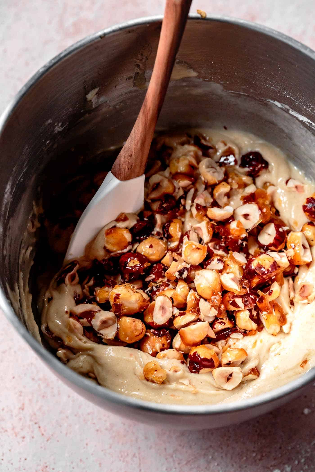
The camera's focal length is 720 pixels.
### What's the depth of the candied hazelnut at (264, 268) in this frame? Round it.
40 cm

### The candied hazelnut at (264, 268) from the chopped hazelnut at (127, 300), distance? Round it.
8 cm

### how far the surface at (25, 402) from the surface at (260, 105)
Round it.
22 cm

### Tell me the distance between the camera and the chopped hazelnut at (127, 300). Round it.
39 cm

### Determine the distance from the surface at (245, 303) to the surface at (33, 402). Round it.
14 cm

